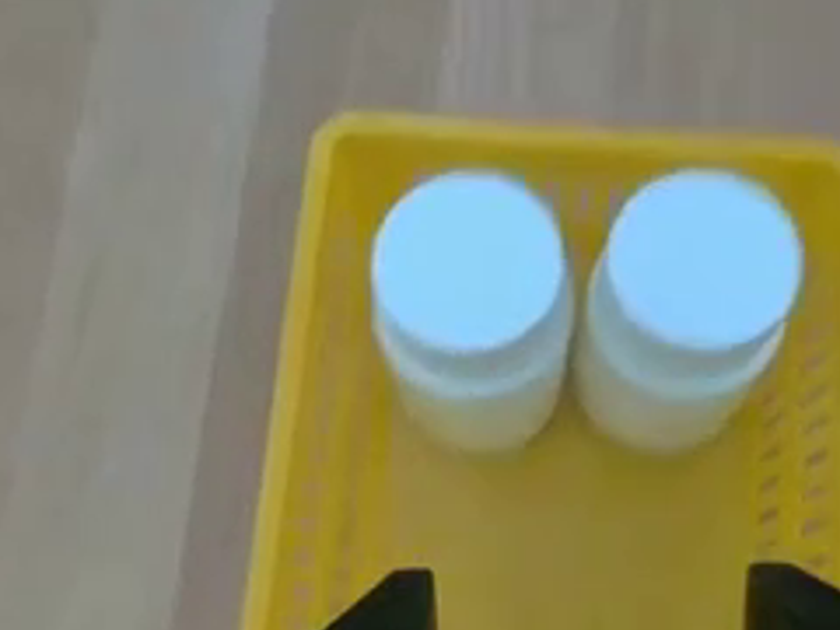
How wide does the bottle @ (x=698, y=271) measure?
1) 3 cm 2) 5 cm
1
Which of these is closer to the viewer: the shallow yellow plastic basket @ (x=589, y=544) or the bottle @ (x=698, y=271)?
1) the bottle 2) the shallow yellow plastic basket
1
Estimate how far the bottle @ (x=698, y=271) lies from the shallow yellow plastic basket @ (x=589, y=544) in the physical scene.
1) 8 cm 2) 5 cm
1
